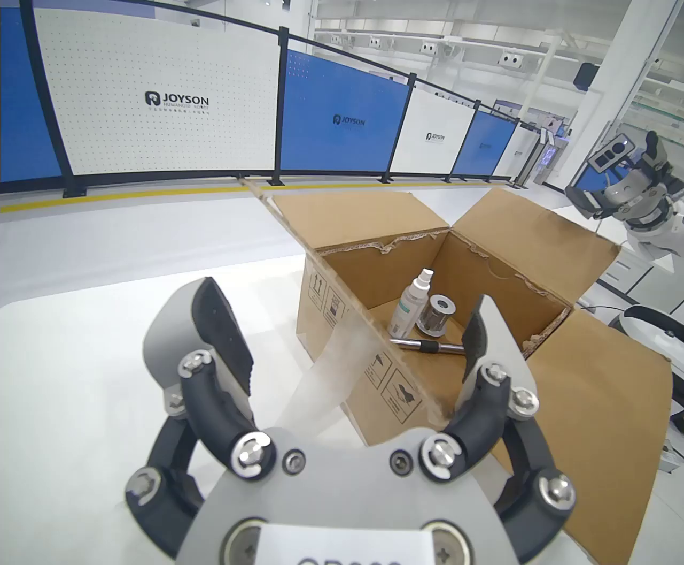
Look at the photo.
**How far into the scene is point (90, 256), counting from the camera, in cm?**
about 126.0 cm

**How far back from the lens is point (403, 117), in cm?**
about 292.1 cm

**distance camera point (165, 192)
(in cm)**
about 190.8 cm

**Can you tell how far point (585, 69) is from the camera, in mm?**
about 4880 mm

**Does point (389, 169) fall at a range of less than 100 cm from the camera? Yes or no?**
no

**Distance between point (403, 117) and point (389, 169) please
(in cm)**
about 60.2 cm

